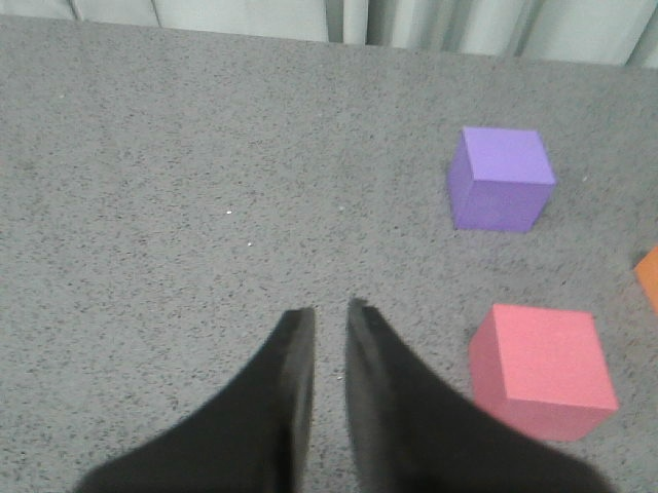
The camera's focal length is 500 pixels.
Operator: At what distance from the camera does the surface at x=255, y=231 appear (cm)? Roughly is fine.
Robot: Approximately 41 centimetres.
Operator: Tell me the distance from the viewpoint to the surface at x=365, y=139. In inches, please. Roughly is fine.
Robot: Approximately 19 inches.
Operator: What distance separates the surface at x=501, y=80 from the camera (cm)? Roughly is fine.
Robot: Approximately 56 centimetres.
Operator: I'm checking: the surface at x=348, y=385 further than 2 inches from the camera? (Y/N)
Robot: Y.
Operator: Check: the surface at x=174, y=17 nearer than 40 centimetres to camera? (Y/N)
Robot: N.
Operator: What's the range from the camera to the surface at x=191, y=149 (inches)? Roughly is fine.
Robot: Approximately 18 inches.
